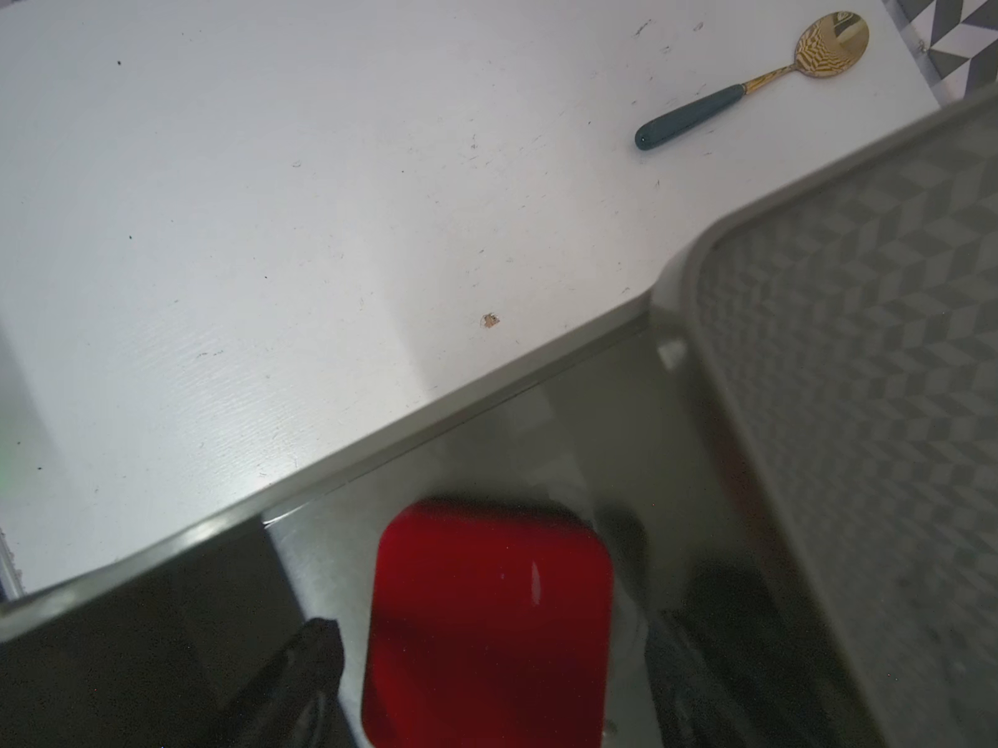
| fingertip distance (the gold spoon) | 43.5 centimeters |
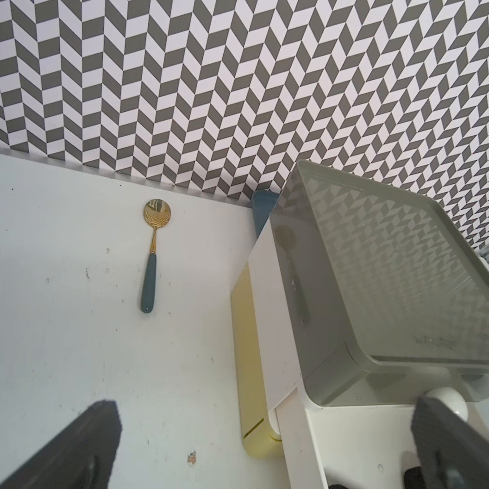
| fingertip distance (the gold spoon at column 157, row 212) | 42.9 centimeters |
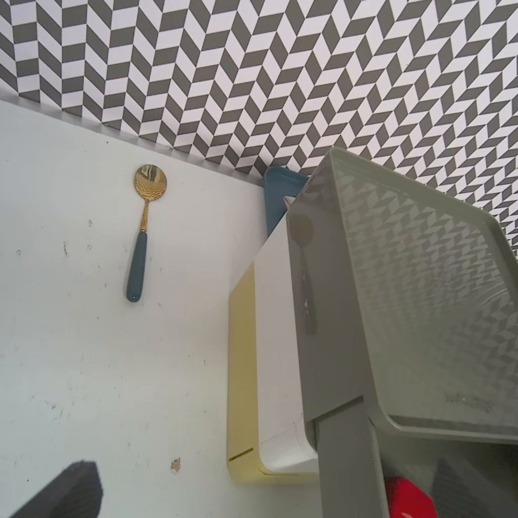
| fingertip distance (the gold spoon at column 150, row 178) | 41.6 centimeters |
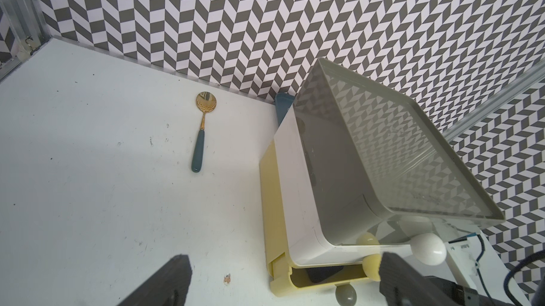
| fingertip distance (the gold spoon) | 39.8 centimeters |
